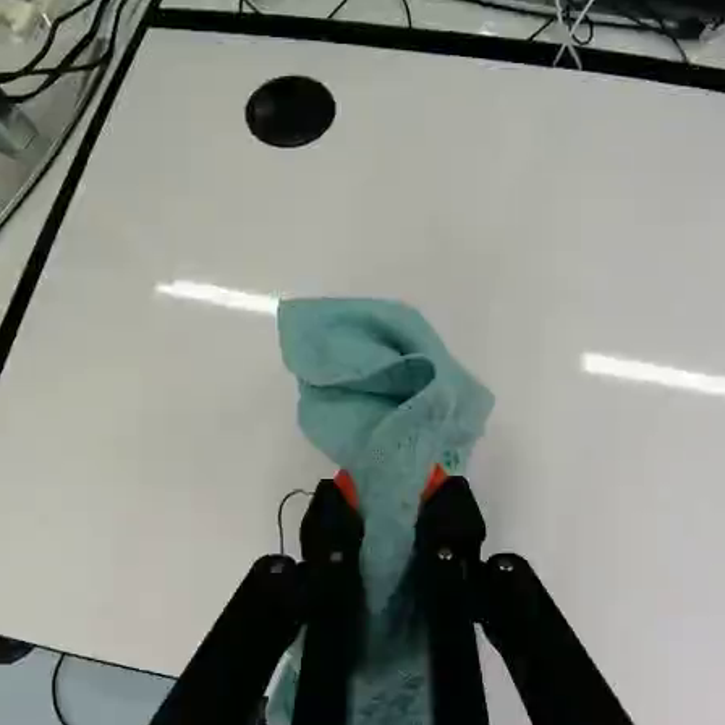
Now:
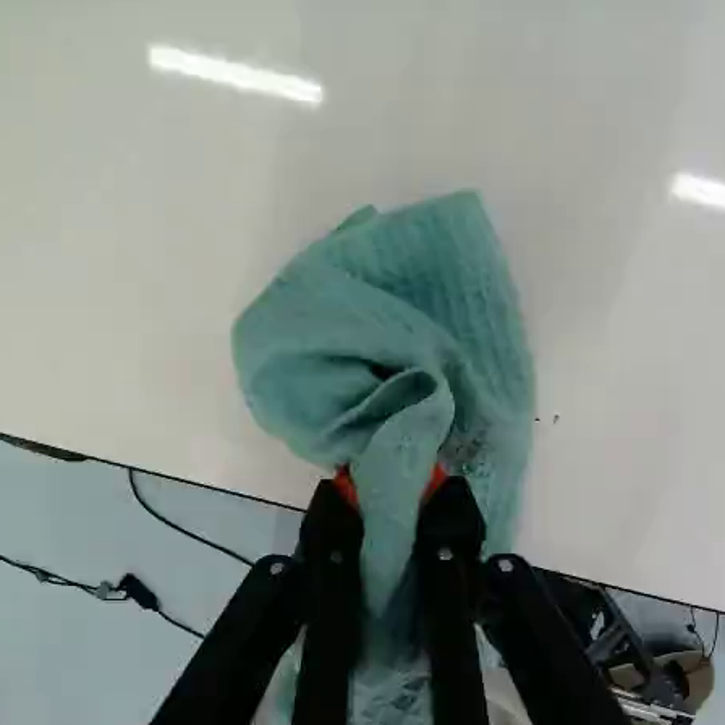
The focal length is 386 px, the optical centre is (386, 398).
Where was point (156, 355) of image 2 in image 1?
[111, 559]
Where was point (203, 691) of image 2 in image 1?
on the gripper
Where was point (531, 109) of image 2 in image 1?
hidden
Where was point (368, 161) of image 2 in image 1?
[263, 431]
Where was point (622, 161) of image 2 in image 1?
hidden
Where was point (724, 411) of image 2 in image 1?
hidden
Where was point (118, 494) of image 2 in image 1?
[41, 702]
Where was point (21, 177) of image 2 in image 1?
[42, 441]
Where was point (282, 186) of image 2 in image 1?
[211, 446]
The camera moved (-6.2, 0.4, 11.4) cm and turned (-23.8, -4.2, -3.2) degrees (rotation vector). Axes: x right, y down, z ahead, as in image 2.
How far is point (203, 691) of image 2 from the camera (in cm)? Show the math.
Match in image 1: it moves with the camera, so can't triangulate
Depth ≈ 8.9 cm
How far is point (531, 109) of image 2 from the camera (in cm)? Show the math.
Match in image 1: hidden, so can't triangulate
Depth ≈ 16.5 cm
